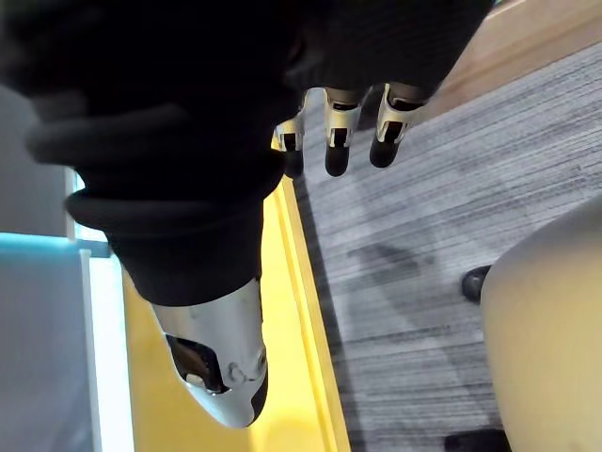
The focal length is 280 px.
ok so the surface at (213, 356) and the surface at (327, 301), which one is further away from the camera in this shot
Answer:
The surface at (327, 301).
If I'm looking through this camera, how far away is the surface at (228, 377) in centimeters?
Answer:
7.3 cm.
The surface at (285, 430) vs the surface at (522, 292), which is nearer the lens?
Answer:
The surface at (522, 292).
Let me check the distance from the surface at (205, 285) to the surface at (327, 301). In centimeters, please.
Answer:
63.8 cm.
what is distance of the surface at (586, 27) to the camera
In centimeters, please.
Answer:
45.6 cm.
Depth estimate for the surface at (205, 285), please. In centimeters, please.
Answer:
6.1 cm.
